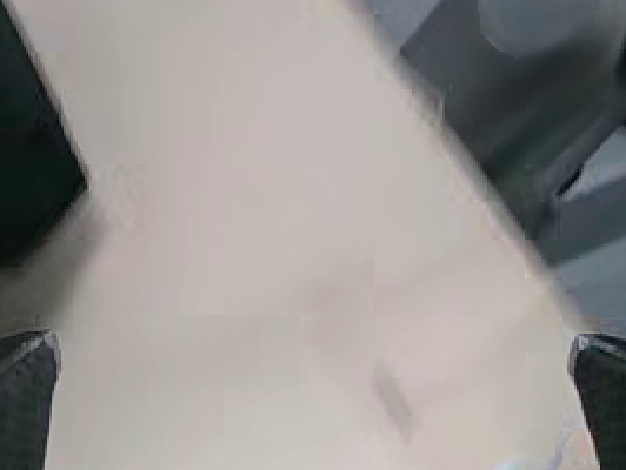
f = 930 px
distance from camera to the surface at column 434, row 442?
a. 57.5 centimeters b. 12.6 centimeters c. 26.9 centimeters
b. 12.6 centimeters

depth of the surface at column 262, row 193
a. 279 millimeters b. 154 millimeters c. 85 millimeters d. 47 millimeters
b. 154 millimeters

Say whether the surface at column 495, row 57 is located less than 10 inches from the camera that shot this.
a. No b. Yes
a. No

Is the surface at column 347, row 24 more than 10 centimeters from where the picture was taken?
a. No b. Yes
b. Yes

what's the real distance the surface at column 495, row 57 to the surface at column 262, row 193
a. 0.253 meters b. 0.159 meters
a. 0.253 meters

